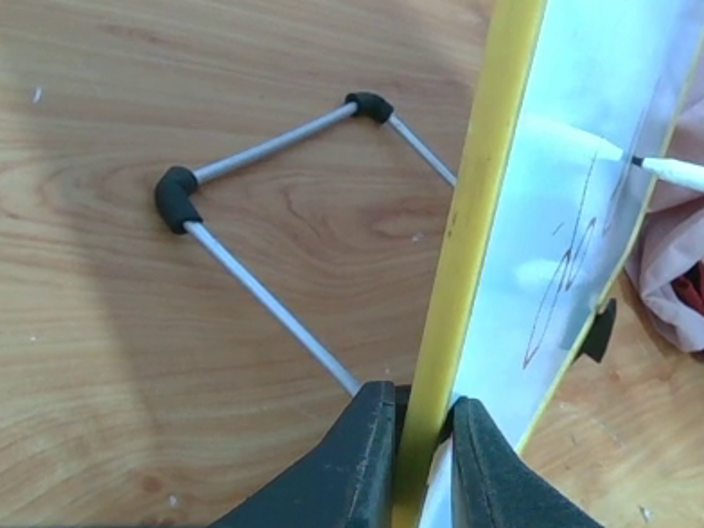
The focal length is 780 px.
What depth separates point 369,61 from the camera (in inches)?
15.82

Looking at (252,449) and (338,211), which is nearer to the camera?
(252,449)

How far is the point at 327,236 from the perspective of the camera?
0.31 meters

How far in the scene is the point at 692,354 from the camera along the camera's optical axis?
1.592 feet

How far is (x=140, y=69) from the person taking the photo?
29.2cm

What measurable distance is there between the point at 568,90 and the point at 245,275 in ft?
0.52

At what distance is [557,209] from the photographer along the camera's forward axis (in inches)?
6.41

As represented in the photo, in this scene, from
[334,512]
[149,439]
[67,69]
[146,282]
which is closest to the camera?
[334,512]

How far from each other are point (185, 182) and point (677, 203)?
1.079ft

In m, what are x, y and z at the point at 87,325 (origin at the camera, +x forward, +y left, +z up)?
(0.224, 0.074, -0.018)

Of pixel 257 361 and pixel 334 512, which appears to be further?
pixel 257 361

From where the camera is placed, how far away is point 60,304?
222 millimetres

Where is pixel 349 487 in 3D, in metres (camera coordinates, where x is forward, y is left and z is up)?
(0.093, 0.000, -0.027)

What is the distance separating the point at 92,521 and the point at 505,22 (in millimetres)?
158

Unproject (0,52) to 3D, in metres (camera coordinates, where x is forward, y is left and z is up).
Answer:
(0.255, 0.108, 0.065)

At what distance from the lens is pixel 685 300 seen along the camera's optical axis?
0.48 meters

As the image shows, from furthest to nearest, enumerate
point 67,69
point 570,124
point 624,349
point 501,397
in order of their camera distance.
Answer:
1. point 624,349
2. point 67,69
3. point 501,397
4. point 570,124

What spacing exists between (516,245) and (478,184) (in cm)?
2.8

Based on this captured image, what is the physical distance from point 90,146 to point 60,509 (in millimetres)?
118

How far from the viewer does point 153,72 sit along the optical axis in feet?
0.96

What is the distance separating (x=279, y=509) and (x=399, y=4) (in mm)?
413

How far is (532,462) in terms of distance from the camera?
1.053 ft

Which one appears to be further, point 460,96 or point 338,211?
point 460,96
